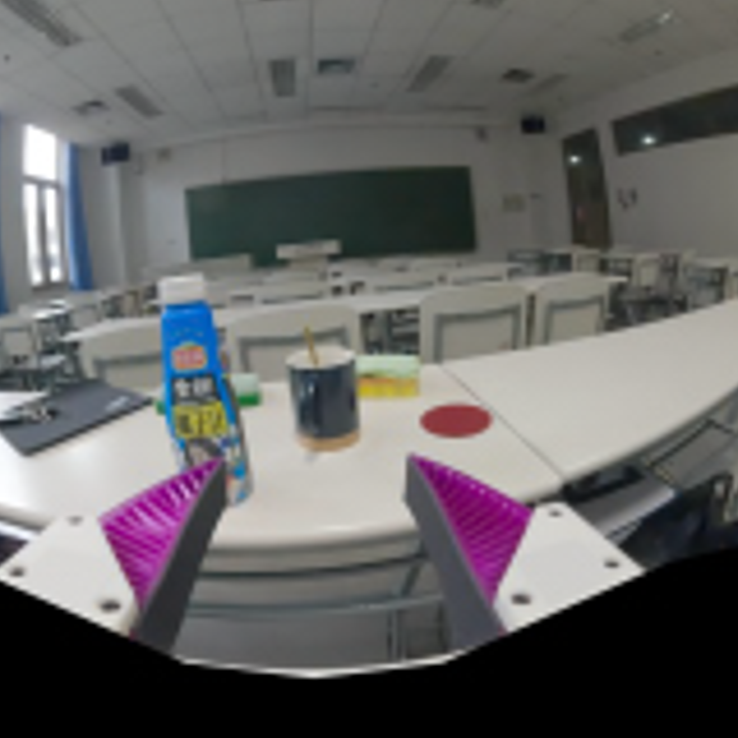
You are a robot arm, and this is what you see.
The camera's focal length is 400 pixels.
**How far into the scene is point (486, 334), counting from the camera? A rough figure will do.**
1430 mm

**Which of point (320, 11) and point (297, 611) is at the front, depth-wise?**
point (297, 611)

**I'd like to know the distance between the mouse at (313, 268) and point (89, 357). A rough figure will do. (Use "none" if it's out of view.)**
none

**Where in the image can you see a green chalkboard? (Use "none" if it's out of view.)**
(329, 214)

**Give the pixel coordinates of a tall blue carton. (Use "none" if it's out of view.)**
(205, 398)

**For this image, is the dark cup less than 810 mm away from the camera? (Use "none" if it's out of view.)**
yes

